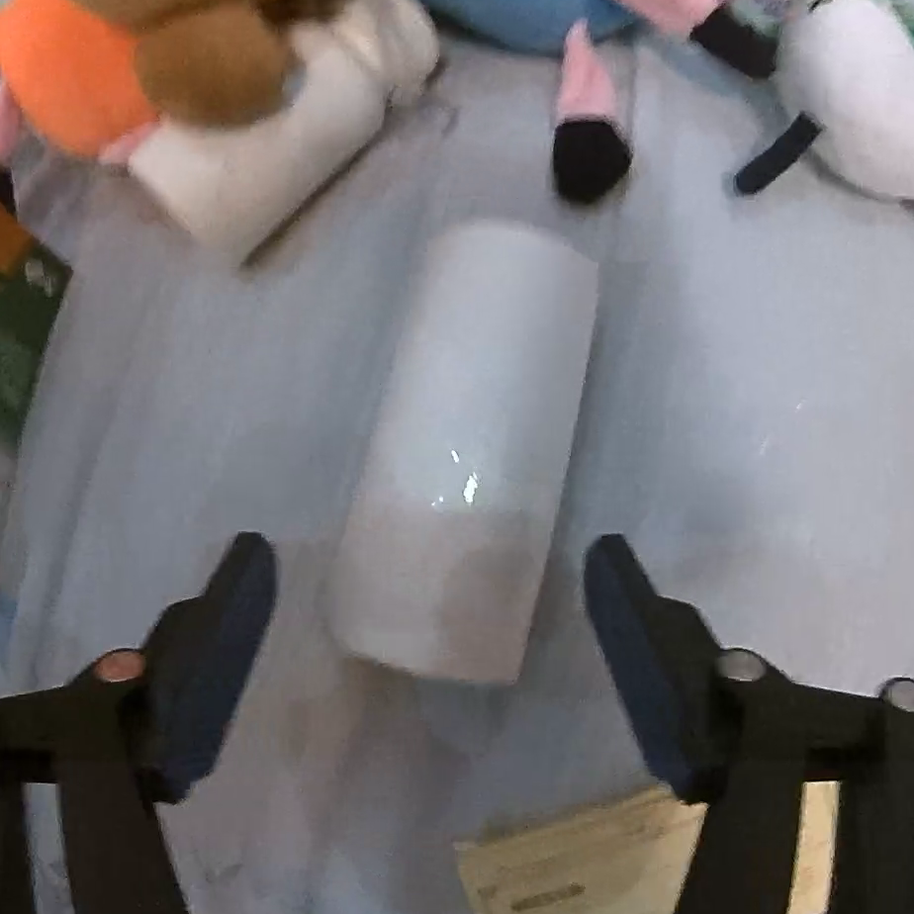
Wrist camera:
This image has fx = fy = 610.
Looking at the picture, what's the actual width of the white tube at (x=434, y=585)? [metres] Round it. Approx. 0.04 m
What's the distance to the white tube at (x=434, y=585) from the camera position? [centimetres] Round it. Approx. 11 cm
